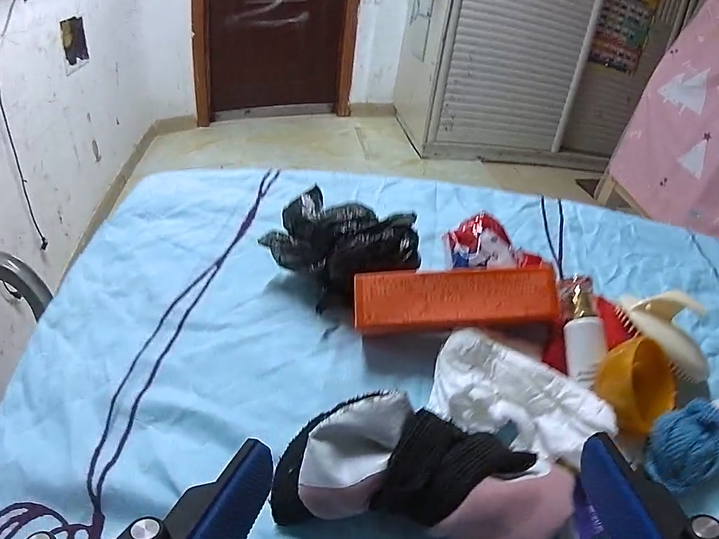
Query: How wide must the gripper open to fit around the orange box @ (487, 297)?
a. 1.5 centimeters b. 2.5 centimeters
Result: b
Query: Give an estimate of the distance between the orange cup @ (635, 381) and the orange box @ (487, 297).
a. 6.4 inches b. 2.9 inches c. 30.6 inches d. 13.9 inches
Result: b
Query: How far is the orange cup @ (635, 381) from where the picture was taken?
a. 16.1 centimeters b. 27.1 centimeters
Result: a
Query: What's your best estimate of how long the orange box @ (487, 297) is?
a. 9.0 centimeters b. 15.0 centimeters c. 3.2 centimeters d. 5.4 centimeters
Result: a
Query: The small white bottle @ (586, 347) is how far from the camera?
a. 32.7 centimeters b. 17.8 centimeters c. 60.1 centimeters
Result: b
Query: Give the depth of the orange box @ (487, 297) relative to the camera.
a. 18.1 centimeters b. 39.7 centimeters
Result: a
